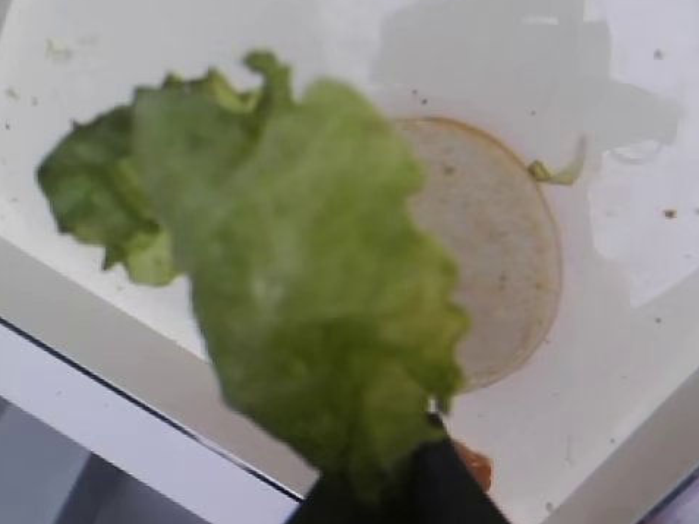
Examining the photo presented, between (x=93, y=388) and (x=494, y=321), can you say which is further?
(x=93, y=388)

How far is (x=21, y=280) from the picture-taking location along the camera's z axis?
24.8 cm

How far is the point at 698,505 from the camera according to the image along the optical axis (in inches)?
9.16

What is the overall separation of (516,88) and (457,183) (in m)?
0.031

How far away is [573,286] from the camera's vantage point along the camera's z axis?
0.700 ft

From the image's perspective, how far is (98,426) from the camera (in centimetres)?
28.2

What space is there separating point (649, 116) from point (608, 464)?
11.5 centimetres

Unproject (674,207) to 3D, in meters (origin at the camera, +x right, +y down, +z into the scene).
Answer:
(0.092, -0.016, 0.198)

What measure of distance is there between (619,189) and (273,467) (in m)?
0.141

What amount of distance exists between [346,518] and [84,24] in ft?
0.606

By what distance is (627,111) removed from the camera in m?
0.192

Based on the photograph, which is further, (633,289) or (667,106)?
(633,289)

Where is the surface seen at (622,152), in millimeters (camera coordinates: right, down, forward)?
(76, -30, 196)

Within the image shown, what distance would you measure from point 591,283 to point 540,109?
2.17 inches

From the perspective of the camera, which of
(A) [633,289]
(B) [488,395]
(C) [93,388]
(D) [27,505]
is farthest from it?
(D) [27,505]

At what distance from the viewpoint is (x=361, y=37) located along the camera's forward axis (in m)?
0.201

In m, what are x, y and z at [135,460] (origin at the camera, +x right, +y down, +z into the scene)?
(-0.083, 0.077, 0.285)

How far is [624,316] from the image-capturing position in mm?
213

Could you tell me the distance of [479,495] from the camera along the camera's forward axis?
89mm

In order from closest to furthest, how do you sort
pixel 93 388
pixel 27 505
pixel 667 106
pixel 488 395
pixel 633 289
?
pixel 667 106
pixel 633 289
pixel 488 395
pixel 93 388
pixel 27 505

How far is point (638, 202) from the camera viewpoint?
0.200 m

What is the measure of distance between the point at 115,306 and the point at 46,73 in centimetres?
7.8

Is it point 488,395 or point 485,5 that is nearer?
point 485,5
